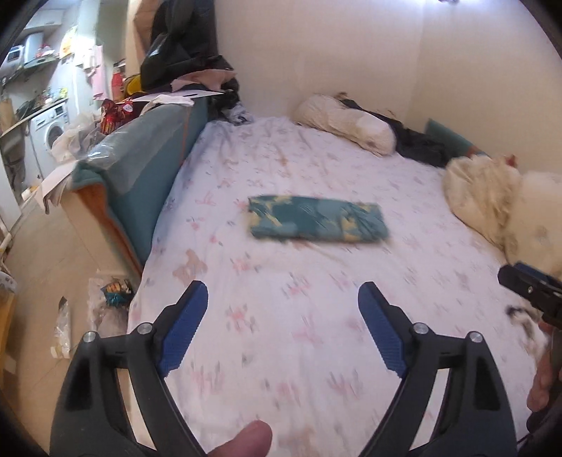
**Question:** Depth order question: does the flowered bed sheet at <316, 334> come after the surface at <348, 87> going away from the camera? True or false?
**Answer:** false

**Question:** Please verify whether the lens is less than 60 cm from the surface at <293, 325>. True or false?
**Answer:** true

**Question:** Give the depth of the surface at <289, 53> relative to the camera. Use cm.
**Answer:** 101.8

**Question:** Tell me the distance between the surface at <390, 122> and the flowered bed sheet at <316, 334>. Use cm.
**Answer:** 120.9

